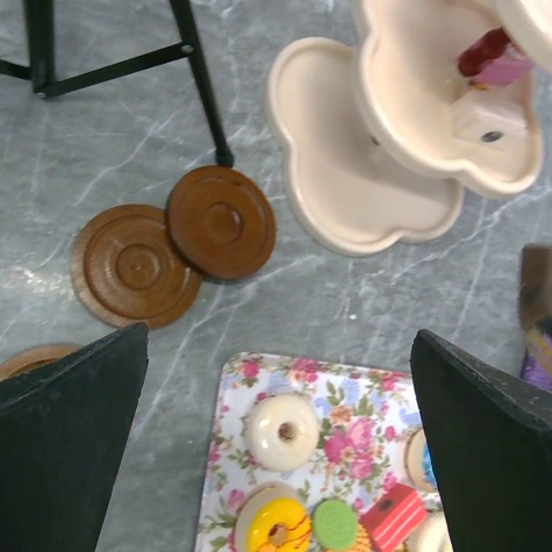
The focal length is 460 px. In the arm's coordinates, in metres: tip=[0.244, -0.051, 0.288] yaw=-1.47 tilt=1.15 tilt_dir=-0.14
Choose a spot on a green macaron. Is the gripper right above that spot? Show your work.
Green macaron: at (335, 517)
Where the gripper would land: (137, 359)
Error right in the image ≈ 0.188 m
Error up in the image ≈ -0.144 m
Image right, in the arm's axes = (cos(yaw), sin(yaw)) = (cos(-1.47), sin(-1.47)) = (0.101, -0.995)
Image up, in the arm's axes = (-sin(yaw), cos(yaw)) = (0.995, 0.101)
Move = error right × image right + error up × image up = 0.188 × (0.101, -0.995) + (-0.144) × (0.995, 0.101) = (-0.124, -0.202) m
New position = tip + move = (0.244, -0.051) + (-0.124, -0.202) = (0.120, -0.253) m
Distance to move = √((-0.124)² + (-0.202)²) = 0.237 m
Lined up (within 0.02 m)? 0.237 ≥ 0.02, so no
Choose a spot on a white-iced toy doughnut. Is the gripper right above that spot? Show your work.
White-iced toy doughnut: at (282, 423)
Where the gripper would land: (137, 359)
Error right in the image ≈ 0.130 m
Error up in the image ≈ -0.055 m
Image right, in the arm's axes = (cos(yaw), sin(yaw)) = (cos(-1.47), sin(-1.47)) = (0.101, -0.995)
Image up, in the arm's axes = (-sin(yaw), cos(yaw)) = (0.995, 0.101)
Move = error right × image right + error up × image up = 0.130 × (0.101, -0.995) + (-0.055) × (0.995, 0.101) = (-0.042, -0.135) m
New position = tip + move = (0.244, -0.051) + (-0.042, -0.135) = (0.202, -0.186) m
Distance to move = √((-0.042)² + (-0.135)²) = 0.141 m
Lined up (within 0.02 m)? 0.141 ≥ 0.02, so no
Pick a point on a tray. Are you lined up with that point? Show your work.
Tray: at (365, 407)
Where the gripper would land: (137, 359)
Error right in the image ≈ 0.235 m
Error up in the image ≈ -0.043 m
Image right, in the arm's axes = (cos(yaw), sin(yaw)) = (cos(-1.47), sin(-1.47)) = (0.101, -0.995)
Image up, in the arm's axes = (-sin(yaw), cos(yaw)) = (0.995, 0.101)
Move = error right × image right + error up × image up = 0.235 × (0.101, -0.995) + (-0.043) × (0.995, 0.101) = (-0.019, -0.238) m
New position = tip + move = (0.244, -0.051) + (-0.019, -0.238) = (0.225, -0.289) m
Distance to move = √((-0.019)² + (-0.238)²) = 0.239 m
Lined up (within 0.02 m)? 0.239 ≥ 0.02, so no
